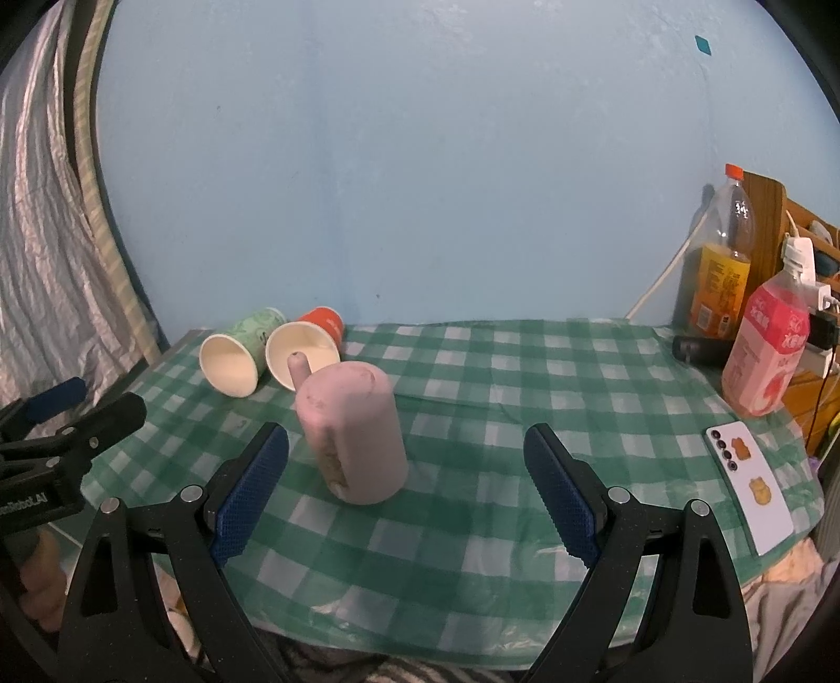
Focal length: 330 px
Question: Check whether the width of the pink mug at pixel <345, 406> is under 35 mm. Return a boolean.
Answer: false

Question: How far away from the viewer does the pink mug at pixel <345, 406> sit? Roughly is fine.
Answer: Relative to the camera, the pink mug at pixel <345, 406> sits at a depth of 197 mm.

